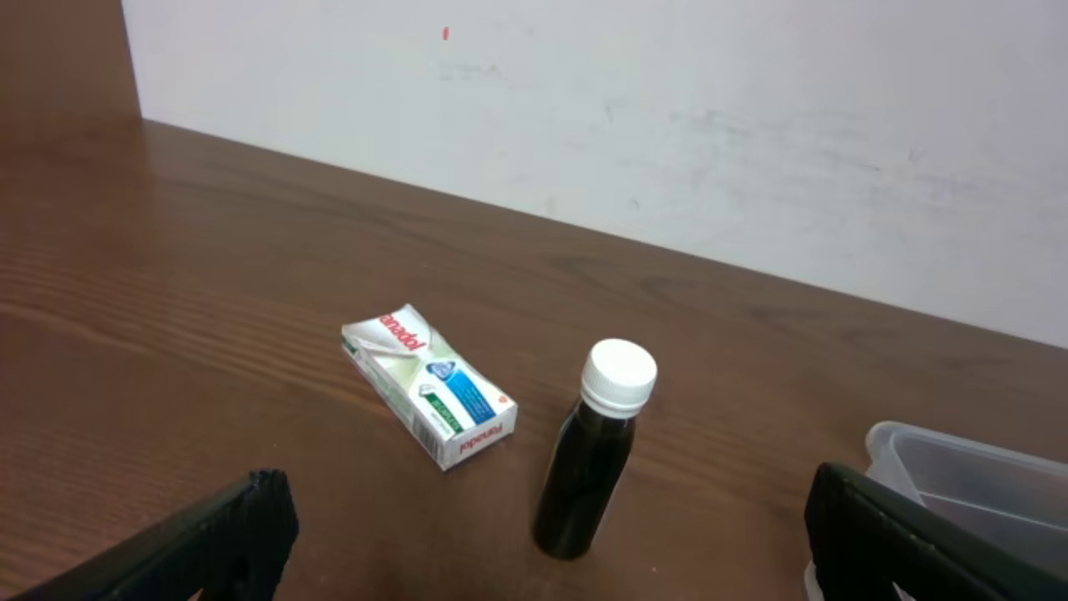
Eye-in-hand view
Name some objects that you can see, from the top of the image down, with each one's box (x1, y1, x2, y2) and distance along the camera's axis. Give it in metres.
- black bottle: [532, 339, 657, 559]; 0.231 m
- clear plastic container: [866, 422, 1068, 579]; 0.257 m

